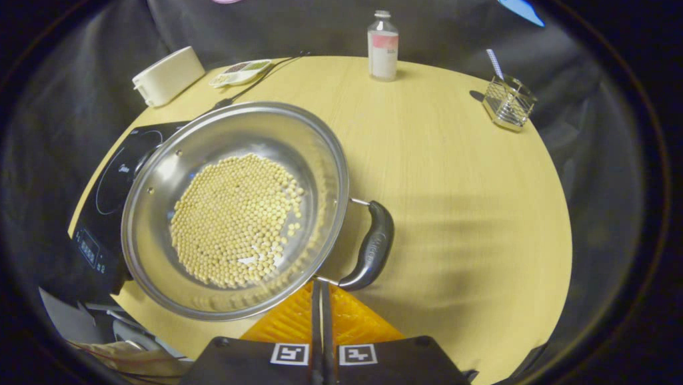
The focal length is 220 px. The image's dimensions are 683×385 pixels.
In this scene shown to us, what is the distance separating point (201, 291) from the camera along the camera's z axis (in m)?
0.17

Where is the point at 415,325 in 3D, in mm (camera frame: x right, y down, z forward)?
(80, 152, 169)

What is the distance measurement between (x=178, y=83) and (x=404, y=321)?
2.839 ft

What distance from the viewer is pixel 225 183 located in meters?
0.26

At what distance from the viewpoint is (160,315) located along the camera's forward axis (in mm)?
164

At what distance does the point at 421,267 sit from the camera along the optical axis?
205 millimetres

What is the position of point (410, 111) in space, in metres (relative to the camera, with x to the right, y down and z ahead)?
(0.125, -0.164, 0.346)

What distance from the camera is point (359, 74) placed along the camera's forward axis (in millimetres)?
440

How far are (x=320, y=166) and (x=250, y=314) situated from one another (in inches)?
6.60

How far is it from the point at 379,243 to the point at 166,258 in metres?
0.25

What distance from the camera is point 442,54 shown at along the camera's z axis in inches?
17.57

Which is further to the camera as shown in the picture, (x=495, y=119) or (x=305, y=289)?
(x=495, y=119)

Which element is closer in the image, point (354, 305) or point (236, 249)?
point (354, 305)

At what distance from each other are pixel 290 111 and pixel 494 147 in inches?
13.09

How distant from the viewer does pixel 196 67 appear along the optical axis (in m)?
0.50

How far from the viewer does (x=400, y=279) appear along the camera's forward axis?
7.84 inches

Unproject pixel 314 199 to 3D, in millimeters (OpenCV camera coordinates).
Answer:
(-30, 9, 233)

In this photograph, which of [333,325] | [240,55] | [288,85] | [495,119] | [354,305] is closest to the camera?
[333,325]

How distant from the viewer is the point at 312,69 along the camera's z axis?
0.47m

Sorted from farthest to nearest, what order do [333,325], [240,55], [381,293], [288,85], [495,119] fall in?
[240,55]
[288,85]
[495,119]
[381,293]
[333,325]

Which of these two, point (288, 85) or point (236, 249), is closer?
point (236, 249)

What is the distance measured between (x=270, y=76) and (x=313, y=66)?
11.9cm

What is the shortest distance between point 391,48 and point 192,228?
51.7 cm
